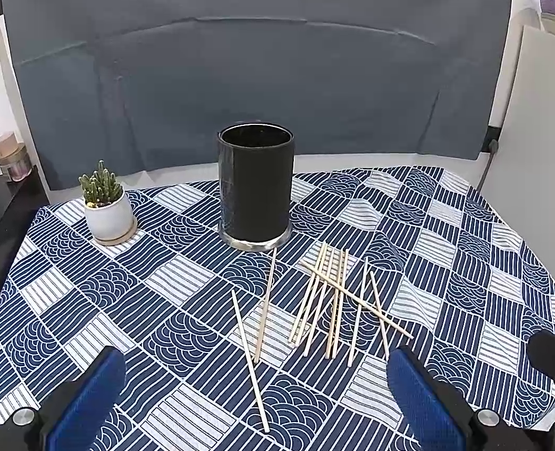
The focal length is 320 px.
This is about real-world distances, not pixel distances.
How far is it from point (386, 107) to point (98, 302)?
700 mm

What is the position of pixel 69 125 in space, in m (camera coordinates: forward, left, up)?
(0.536, 0.412, 0.215)

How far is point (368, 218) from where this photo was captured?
1.825 ft

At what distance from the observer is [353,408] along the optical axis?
297 mm

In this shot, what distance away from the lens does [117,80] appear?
1.698 ft

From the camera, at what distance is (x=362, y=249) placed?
0.50 meters

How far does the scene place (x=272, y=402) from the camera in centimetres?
29.9

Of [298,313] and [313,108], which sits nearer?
[298,313]

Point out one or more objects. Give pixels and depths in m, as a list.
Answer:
- blue patterned tablecloth (161, 421): 0.265 m
- white pot (106, 210): 0.432 m
- upright black cylindrical holder (254, 186): 0.424 m
- grey backdrop (256, 47): 0.552 m

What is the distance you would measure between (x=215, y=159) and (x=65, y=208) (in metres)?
0.33

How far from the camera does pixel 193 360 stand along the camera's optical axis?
330 millimetres

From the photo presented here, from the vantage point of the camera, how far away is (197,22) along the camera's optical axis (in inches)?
19.44

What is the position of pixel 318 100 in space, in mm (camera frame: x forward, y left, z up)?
(653, -90, 267)

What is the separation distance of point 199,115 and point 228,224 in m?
0.27

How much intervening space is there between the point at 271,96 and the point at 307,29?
158mm

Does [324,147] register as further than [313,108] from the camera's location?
Yes

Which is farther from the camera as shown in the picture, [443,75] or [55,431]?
[443,75]

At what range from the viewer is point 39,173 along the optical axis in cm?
57.1
